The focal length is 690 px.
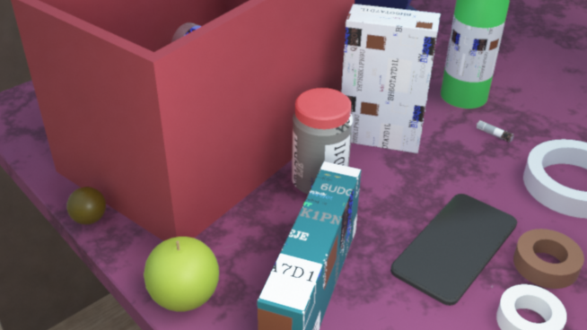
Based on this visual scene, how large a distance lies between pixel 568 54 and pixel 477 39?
0.799ft

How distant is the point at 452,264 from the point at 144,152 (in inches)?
12.31

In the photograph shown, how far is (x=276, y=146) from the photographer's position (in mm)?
766

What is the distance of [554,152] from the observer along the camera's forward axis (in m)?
0.792

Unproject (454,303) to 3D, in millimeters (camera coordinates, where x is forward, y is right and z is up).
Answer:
(641, 148, -127)

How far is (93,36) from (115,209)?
0.219 m

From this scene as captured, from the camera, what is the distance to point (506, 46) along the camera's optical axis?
1015 mm

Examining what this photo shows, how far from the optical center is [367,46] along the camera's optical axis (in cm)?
74.4

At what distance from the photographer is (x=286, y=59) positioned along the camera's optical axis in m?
0.710

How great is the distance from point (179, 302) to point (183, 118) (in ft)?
0.533

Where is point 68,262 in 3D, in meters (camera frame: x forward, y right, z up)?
(1.544, -0.511, -0.222)

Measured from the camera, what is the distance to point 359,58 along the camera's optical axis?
0.756 meters

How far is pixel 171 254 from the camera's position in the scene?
0.603m

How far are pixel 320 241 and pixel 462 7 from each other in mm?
384

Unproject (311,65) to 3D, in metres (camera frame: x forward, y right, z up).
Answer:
(0.756, 0.020, 0.110)

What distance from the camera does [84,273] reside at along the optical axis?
1.598 m

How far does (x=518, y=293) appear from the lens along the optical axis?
0.631 m
